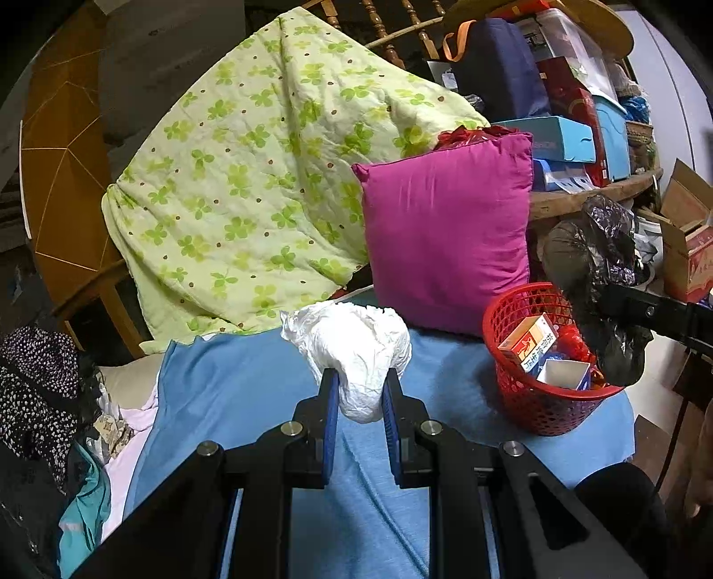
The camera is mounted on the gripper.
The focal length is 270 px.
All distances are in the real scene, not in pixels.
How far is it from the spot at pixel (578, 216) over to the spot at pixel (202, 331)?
127.0 cm
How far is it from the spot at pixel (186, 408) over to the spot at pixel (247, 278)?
53.9 cm
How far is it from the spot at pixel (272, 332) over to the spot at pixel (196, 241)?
51.1 cm
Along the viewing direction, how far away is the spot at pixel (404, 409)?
9.1 cm
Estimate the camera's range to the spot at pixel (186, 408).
57.4 cm
